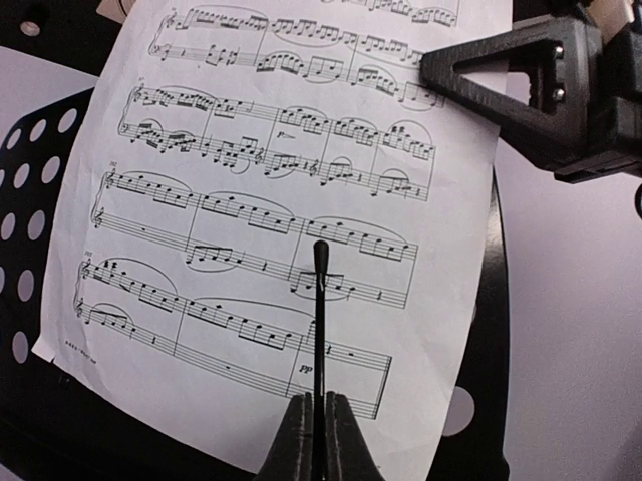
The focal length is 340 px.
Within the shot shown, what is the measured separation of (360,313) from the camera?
137 millimetres

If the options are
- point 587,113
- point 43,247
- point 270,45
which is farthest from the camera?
point 43,247

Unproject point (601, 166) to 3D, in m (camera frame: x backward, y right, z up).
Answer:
(-0.108, 0.119, 0.029)

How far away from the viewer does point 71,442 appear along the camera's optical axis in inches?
5.49

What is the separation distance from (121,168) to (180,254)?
0.06 metres

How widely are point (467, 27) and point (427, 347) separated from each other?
153 millimetres

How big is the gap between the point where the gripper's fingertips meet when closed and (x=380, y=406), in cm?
4.7

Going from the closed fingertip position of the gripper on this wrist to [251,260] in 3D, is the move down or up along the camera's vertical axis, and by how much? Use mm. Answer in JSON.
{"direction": "up", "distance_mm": 41}

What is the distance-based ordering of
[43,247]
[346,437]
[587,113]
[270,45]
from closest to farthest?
[346,437] < [587,113] < [270,45] < [43,247]

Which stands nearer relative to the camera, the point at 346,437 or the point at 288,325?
the point at 346,437

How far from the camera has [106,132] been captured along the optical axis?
15.8 centimetres

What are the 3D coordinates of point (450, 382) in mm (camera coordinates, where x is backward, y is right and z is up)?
(-130, 57, -63)

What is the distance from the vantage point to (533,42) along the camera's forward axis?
0.11 meters

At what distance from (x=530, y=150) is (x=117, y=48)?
23.5 centimetres

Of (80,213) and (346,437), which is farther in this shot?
(80,213)

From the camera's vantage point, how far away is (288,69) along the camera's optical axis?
147 mm

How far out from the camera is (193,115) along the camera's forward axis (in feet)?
0.50

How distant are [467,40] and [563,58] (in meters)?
0.05

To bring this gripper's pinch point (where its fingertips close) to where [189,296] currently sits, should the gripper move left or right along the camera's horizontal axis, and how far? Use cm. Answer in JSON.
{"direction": "left", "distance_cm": 5.9}

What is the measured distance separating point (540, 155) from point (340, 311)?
115 mm

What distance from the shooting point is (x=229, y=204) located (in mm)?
148

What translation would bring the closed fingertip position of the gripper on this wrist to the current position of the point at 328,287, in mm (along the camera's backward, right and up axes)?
(-47, 4, 31)

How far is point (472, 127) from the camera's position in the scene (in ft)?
0.46

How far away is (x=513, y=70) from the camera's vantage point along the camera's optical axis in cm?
13.9

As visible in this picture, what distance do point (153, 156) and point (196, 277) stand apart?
2.53 inches

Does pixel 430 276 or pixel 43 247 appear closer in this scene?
pixel 430 276

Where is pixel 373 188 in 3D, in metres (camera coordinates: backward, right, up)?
(-0.142, 0.023, 0.020)
